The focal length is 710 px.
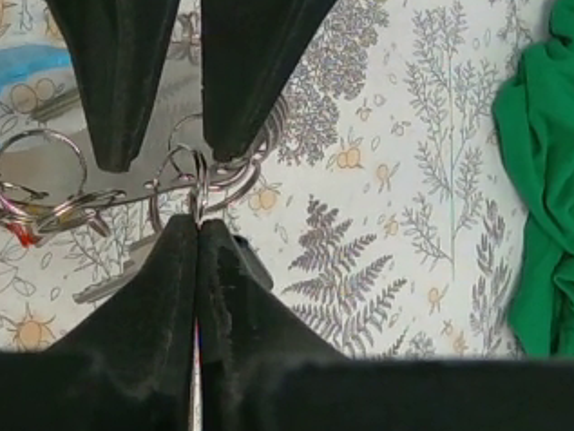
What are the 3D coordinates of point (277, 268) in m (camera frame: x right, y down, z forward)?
(-0.006, 0.027, 0.375)

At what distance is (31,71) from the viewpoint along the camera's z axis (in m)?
0.27

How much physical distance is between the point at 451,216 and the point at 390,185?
0.06 m

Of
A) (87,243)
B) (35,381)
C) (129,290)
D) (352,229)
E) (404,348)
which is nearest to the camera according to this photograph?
(35,381)

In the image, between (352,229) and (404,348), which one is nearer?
(352,229)

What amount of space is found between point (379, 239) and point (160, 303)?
1.072 ft

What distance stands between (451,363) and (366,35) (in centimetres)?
37.1

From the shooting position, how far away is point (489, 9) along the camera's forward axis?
44.5cm

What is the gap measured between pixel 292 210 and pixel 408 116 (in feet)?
0.31

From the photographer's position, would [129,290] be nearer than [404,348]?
Yes

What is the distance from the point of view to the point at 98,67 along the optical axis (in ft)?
0.46

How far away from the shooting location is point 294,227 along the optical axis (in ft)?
1.24

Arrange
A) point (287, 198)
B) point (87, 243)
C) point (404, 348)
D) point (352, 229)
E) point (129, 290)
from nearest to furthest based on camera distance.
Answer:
1. point (129, 290)
2. point (87, 243)
3. point (287, 198)
4. point (352, 229)
5. point (404, 348)

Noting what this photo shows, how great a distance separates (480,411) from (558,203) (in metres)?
0.46

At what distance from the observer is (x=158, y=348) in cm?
8.0

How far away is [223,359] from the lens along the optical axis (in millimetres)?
78

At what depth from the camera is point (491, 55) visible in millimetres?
450

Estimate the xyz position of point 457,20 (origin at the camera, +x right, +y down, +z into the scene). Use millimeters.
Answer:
(101, -117, 429)

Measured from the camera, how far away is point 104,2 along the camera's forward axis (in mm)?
130

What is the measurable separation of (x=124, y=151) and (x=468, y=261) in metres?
0.35

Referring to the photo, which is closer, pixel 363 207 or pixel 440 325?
pixel 363 207

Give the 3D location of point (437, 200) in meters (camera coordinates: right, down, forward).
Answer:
(0.088, -0.010, 0.438)

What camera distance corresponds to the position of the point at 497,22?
450 millimetres
